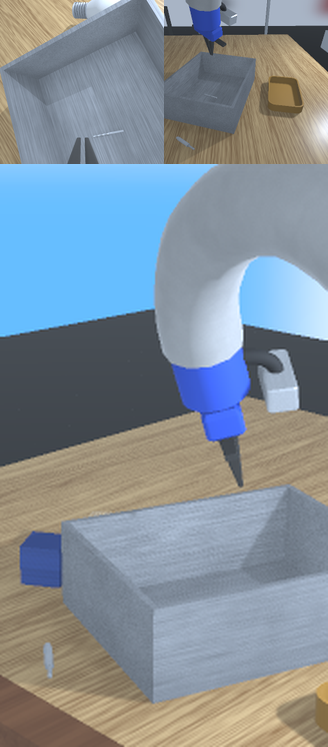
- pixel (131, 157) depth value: 201 mm.
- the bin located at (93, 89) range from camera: 231 mm.
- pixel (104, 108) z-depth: 222 mm.
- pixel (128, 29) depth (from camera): 210 mm.
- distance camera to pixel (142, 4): 158 mm.
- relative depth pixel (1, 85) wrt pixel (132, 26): 90 mm.
